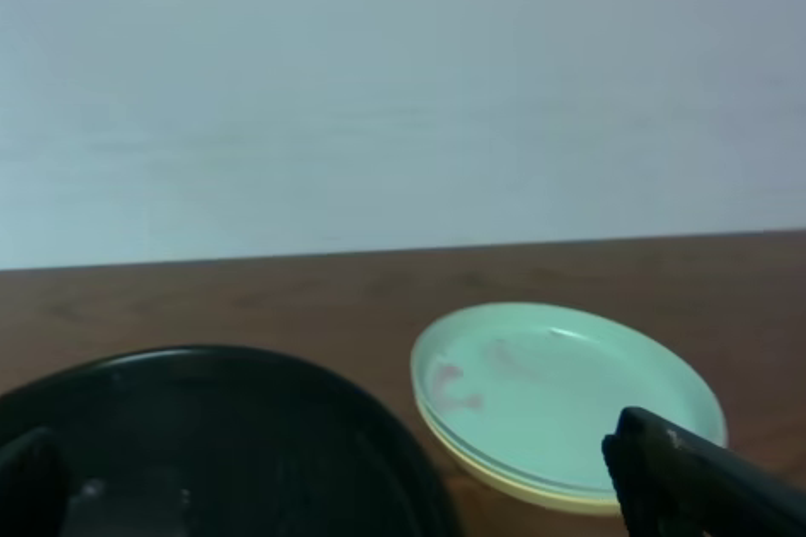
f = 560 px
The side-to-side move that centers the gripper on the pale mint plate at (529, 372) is 14.7 centimetres right.
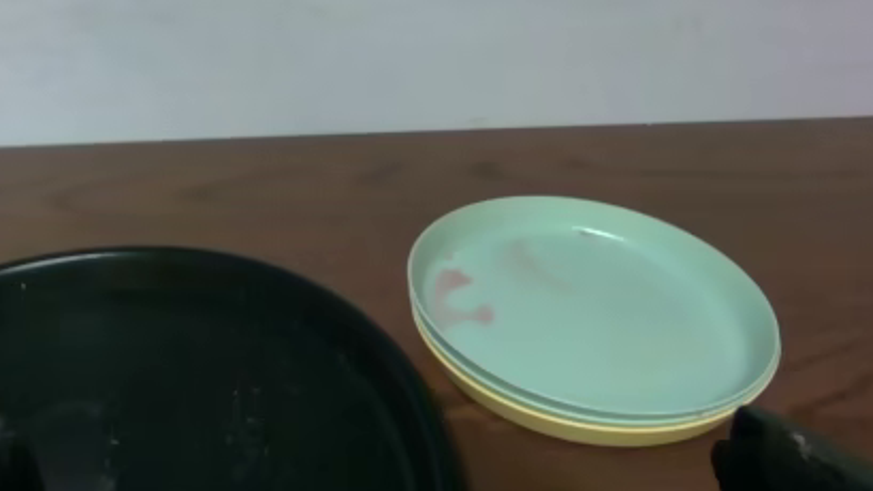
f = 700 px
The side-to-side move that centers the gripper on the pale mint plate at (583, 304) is 12.2 centimetres right.
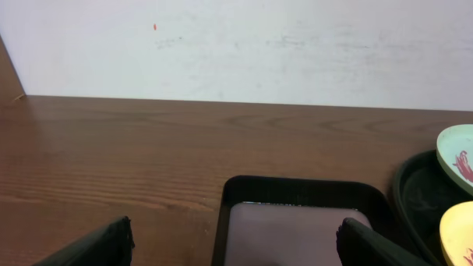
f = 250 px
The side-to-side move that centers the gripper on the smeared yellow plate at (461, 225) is 25.7 centimetres right.
